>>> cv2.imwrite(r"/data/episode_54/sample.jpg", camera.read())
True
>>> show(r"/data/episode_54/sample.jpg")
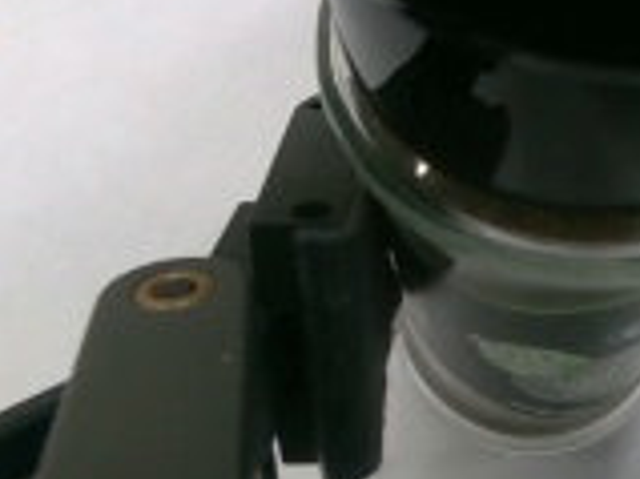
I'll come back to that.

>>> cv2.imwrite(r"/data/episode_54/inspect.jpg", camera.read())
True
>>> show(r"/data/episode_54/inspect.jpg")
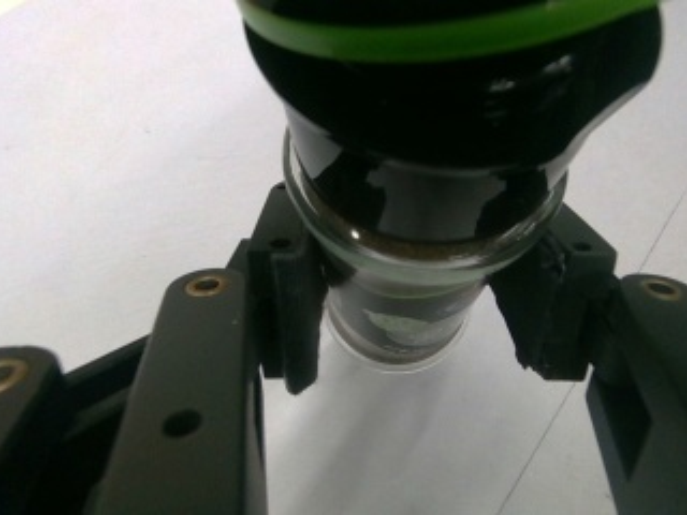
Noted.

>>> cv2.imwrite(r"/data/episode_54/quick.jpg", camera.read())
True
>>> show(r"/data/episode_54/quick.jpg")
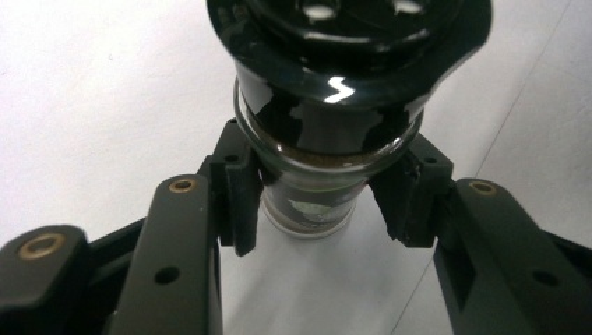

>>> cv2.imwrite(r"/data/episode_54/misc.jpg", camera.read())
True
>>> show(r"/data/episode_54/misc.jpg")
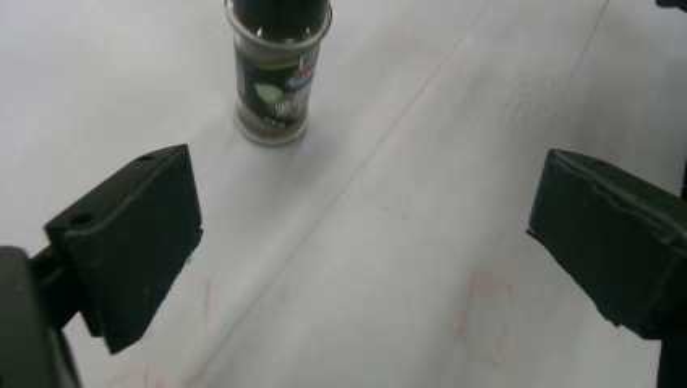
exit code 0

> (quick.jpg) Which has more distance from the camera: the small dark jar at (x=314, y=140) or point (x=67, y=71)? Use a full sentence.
Between point (x=67, y=71) and the small dark jar at (x=314, y=140), the one lying at greater depth is point (x=67, y=71).
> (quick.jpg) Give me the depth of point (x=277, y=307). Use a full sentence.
Seen from the camera, point (x=277, y=307) lies at a depth of 12.1cm.
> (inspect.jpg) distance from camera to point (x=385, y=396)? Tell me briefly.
Point (x=385, y=396) sits 15.6cm from the camera.
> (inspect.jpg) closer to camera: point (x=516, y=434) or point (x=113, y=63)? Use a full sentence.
Of point (x=113, y=63) and point (x=516, y=434), the one nearer the lens is point (x=516, y=434).
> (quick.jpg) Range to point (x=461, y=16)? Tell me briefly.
The photo places point (x=461, y=16) at a depth of 3.7cm.
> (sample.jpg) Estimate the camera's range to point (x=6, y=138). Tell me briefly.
The depth of point (x=6, y=138) is 19.4cm.
